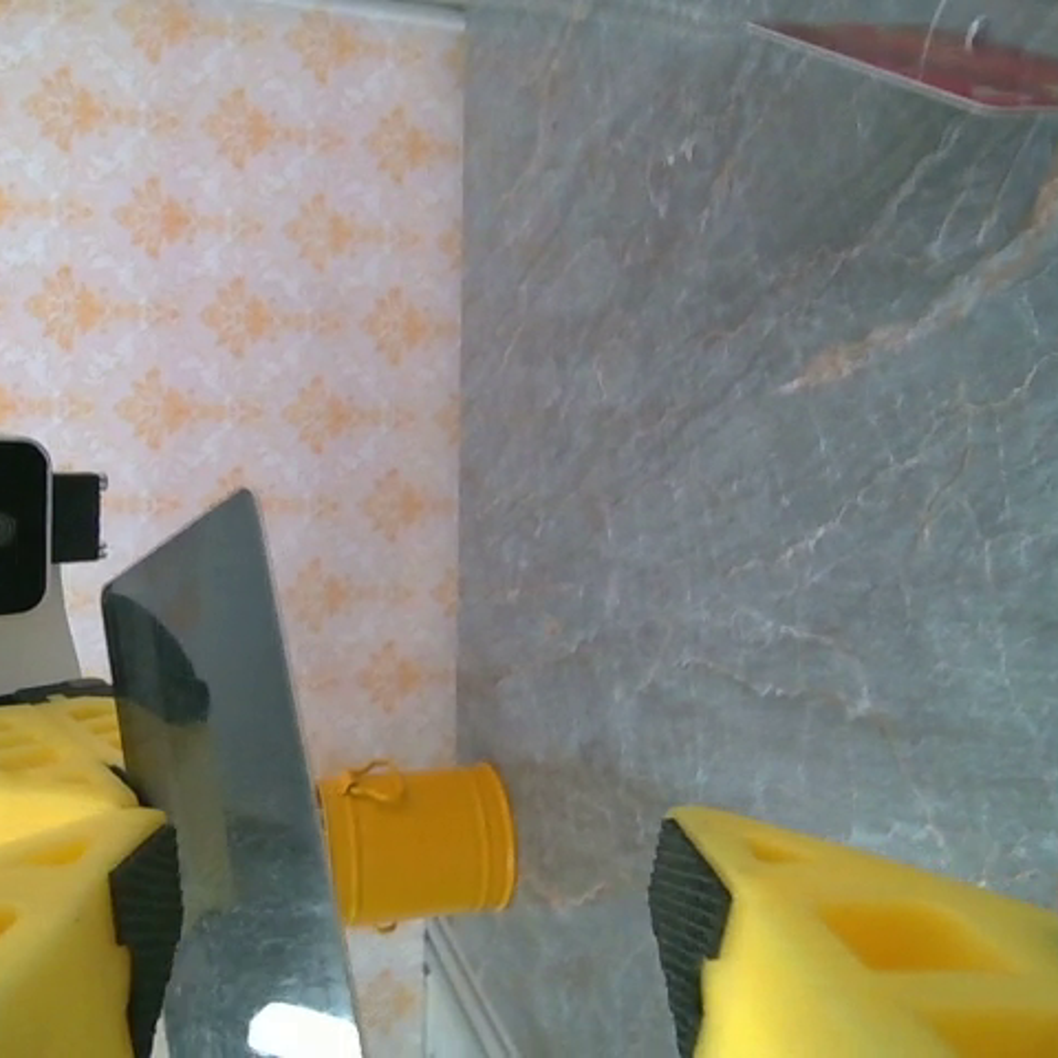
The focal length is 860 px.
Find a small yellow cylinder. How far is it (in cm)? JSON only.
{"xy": [470, 843], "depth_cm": 52.7}
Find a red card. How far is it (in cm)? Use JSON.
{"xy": [955, 54], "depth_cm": 21.6}
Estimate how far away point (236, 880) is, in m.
0.11
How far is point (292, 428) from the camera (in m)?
0.67
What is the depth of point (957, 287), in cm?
21.6
